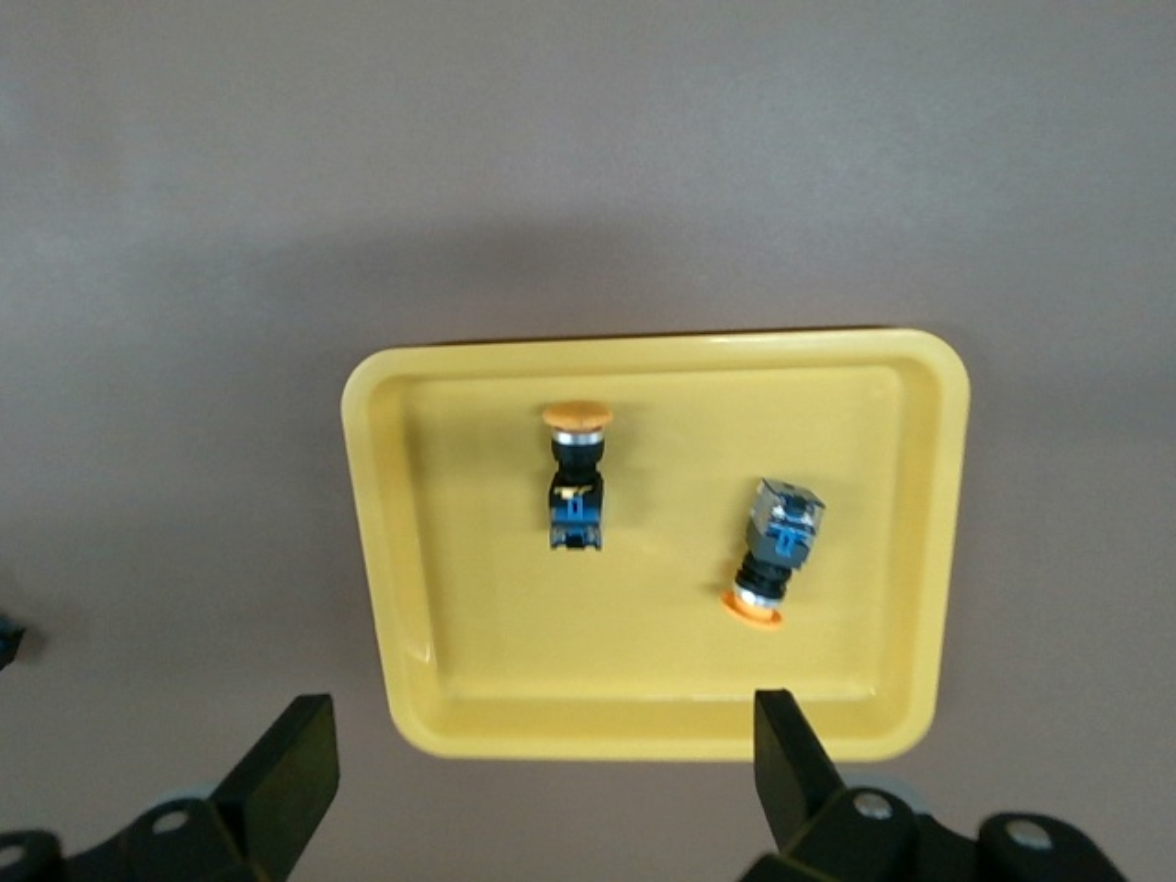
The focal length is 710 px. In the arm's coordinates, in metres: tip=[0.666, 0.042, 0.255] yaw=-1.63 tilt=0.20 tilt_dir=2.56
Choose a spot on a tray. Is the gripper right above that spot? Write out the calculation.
Tray: at (441, 680)
Where the gripper would land: (614, 419)
Gap right in the image ~ -0.113 m
Gap up in the image ~ -0.182 m
Image right, in the arm's axes = (cos(yaw), sin(yaw)) = (cos(-1.63), sin(-1.63)) = (-0.059, -0.998)
Image up, in the arm's axes = (-sin(yaw), cos(yaw)) = (0.998, -0.059)
Move = gap right * image right + gap up * image up = -0.113 * (-0.059, -0.998) + (-0.182) * (0.998, -0.059) = (-0.175, 0.124) m
Target = tip + move = (0.666, 0.042) + (-0.175, 0.124) = (0.491, 0.166) m
Distance to move = sqrt((-0.175)**2 + 0.124**2) = 0.214 m
Lined up (within 0.02 m)? 0.214 >= 0.02, so no
